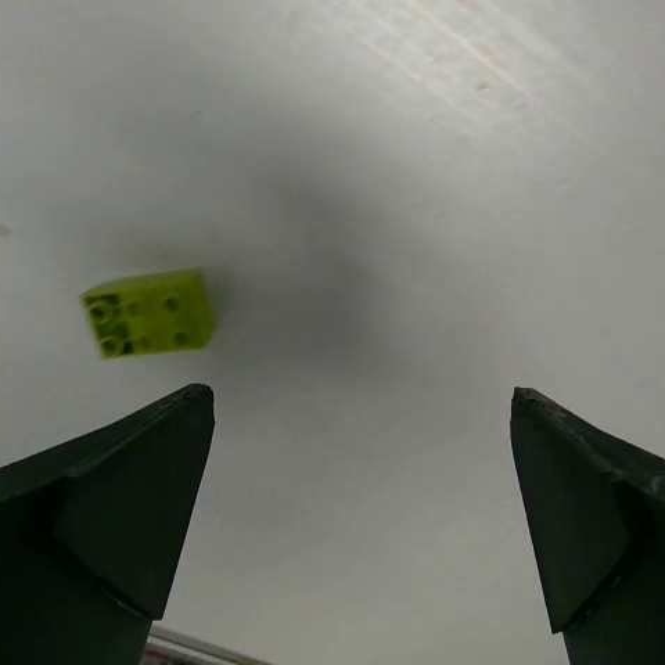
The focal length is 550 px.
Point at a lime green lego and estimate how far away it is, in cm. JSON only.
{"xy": [142, 315], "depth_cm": 23.4}
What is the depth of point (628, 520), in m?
0.08
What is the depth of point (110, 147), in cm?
22.4
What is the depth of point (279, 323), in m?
0.26
